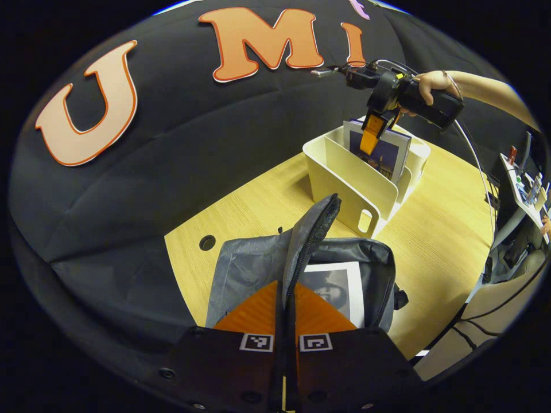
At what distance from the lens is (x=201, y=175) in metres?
0.51

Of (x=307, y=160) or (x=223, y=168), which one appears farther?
(x=223, y=168)

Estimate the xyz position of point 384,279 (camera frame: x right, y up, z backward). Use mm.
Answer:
(231, -175, -309)

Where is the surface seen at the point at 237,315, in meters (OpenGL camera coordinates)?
(-0.023, -0.071, -0.086)

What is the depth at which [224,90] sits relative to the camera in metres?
0.36

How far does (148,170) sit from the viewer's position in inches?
15.32

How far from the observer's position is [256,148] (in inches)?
22.25

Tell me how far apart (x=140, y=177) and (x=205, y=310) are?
42.7 centimetres

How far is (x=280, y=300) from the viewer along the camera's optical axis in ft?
0.35

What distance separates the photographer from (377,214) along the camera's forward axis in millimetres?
327

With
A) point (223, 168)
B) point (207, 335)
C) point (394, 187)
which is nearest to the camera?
point (207, 335)

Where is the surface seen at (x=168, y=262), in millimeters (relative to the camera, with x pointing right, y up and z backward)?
(-388, -225, -550)

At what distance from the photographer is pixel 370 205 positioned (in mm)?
331

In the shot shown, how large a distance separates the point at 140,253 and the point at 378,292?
75.6cm

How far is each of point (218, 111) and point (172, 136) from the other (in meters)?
0.14

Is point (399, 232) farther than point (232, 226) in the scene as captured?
No

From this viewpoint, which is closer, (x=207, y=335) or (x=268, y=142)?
(x=207, y=335)

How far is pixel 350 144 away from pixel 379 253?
31.8cm

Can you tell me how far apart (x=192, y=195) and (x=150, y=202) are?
14.0cm

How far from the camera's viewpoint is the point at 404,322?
25.1 centimetres

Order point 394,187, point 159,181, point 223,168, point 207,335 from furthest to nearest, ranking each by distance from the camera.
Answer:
point 223,168, point 159,181, point 394,187, point 207,335

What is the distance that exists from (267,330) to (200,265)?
0.47m

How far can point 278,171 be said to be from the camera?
678mm
